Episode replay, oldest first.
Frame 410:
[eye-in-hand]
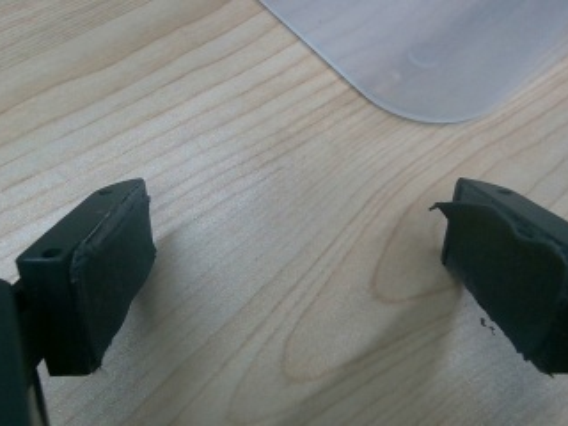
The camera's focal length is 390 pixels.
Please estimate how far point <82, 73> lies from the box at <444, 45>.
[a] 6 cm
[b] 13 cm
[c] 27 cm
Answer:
b
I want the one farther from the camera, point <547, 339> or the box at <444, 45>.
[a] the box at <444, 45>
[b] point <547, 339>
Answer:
a
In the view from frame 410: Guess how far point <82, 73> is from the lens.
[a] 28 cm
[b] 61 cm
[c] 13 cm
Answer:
c
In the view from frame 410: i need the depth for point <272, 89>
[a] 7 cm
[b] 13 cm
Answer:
b
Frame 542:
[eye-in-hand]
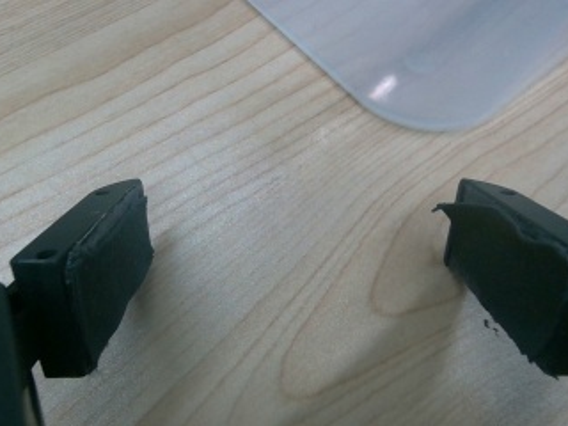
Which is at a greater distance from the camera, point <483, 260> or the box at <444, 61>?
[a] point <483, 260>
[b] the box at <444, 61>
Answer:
b
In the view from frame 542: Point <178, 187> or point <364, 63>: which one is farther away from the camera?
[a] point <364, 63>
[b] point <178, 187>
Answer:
a
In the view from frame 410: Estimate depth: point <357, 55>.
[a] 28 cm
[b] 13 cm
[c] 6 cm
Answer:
b
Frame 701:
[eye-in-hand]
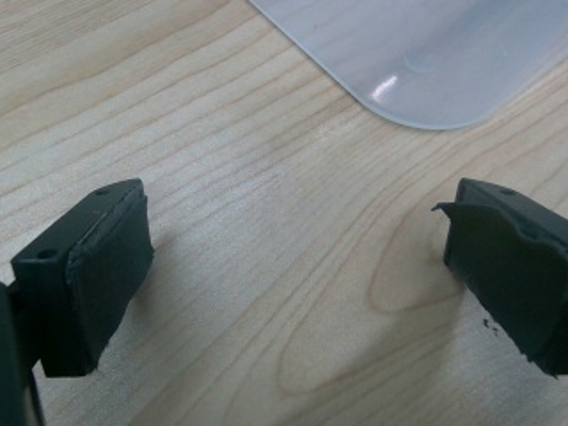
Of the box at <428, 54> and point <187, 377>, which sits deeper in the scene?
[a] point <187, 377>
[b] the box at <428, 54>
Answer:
b
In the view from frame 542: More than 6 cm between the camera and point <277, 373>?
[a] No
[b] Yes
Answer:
b
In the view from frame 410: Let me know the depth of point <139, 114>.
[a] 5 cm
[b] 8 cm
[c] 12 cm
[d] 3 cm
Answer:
c
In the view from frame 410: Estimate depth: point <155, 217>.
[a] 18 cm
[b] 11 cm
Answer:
b
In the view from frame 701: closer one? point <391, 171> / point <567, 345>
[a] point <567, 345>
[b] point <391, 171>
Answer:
a
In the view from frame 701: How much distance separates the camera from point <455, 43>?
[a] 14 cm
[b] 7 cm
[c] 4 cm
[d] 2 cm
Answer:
a
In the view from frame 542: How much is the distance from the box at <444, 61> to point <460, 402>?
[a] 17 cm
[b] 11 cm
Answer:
b
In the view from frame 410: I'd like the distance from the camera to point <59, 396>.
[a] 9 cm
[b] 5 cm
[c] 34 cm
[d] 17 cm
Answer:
a
